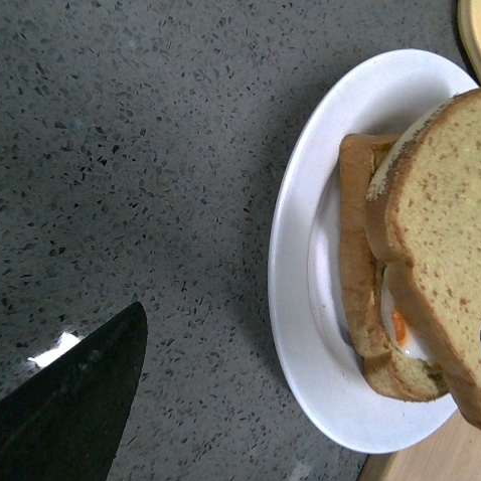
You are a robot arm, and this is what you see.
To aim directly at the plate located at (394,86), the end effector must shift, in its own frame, up.
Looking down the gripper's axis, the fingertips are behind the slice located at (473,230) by 6.5 cm.
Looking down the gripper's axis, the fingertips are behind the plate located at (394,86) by 11.0 cm.
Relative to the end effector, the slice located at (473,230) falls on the right.
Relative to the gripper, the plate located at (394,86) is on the right.
